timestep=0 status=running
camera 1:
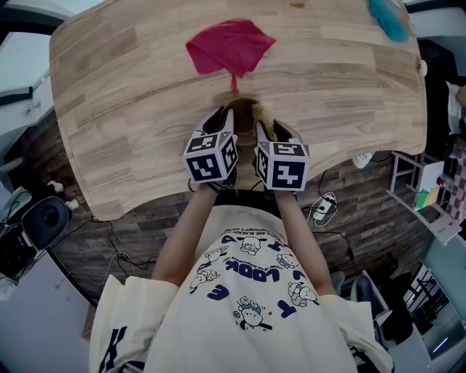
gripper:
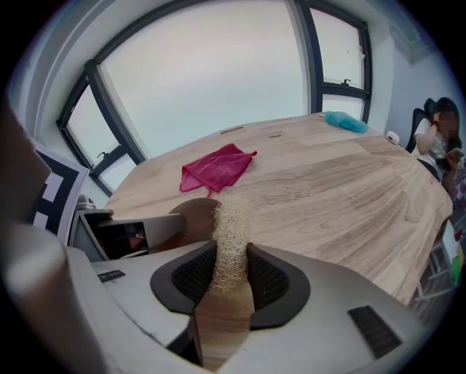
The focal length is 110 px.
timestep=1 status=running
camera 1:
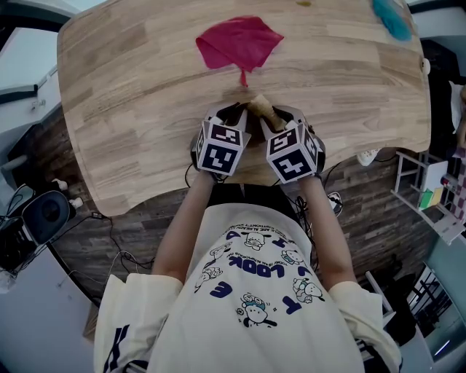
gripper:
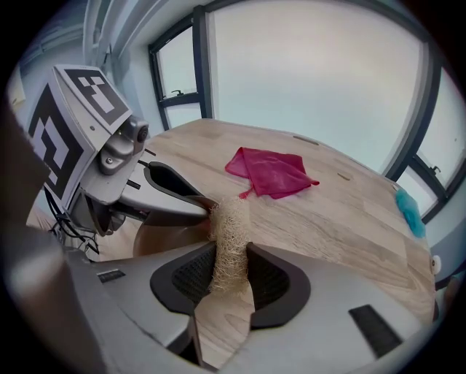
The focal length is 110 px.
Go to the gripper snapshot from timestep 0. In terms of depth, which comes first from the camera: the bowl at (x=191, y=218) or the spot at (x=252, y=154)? bowl at (x=191, y=218)
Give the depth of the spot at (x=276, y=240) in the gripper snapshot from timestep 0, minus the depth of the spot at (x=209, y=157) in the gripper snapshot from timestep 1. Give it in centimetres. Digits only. -17.0
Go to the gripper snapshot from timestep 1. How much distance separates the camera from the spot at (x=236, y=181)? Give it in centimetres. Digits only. 22.6
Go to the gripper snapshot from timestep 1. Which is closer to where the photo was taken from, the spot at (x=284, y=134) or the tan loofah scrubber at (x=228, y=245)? tan loofah scrubber at (x=228, y=245)
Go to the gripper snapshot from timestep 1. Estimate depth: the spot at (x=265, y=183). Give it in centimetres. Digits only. 20.9
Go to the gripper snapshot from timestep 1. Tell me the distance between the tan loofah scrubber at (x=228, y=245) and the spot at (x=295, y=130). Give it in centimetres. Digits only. 86.8
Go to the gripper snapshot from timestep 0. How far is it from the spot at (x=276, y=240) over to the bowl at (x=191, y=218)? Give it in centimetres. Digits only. 11.2
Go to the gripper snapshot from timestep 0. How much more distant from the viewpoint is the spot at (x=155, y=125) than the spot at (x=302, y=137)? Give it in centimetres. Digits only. 40.2
